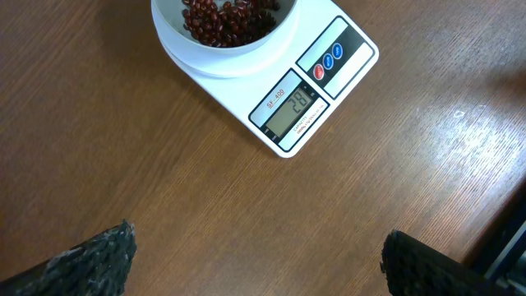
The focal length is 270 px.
- From the wrist camera, does the white scale at x=282, y=85 show up left or right of the gripper?
- right
- Given the wrist camera frame, should the end effector be moved up or down to point directly at the white scale at x=282, y=85?
- In the picture, up.
- From the tips of the fingers, how far forward along the approach axis is the white scale at x=282, y=85?
- Roughly 8 inches.
